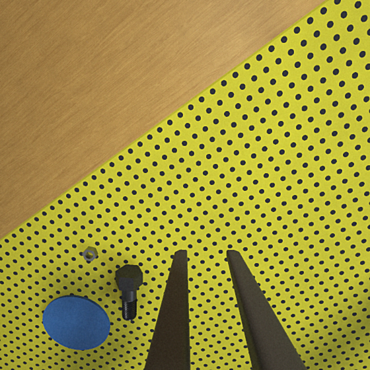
the bolt lateral position vs fingertips: left by 0.078 m
the nut lateral position vs fingertips: left by 0.133 m
the coaster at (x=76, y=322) lateral position vs fingertips: left by 0.165 m
